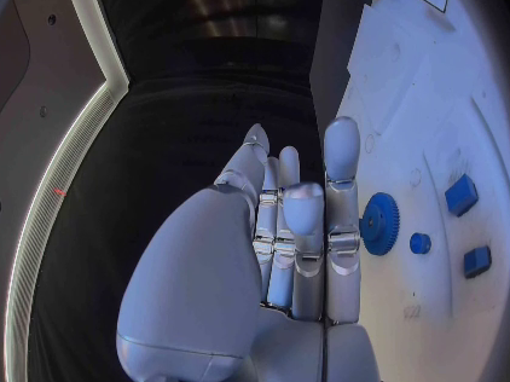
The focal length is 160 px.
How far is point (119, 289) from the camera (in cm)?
64.3
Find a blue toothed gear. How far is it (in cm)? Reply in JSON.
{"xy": [381, 220], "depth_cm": 13.7}
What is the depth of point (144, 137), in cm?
102.3
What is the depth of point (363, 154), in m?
0.198
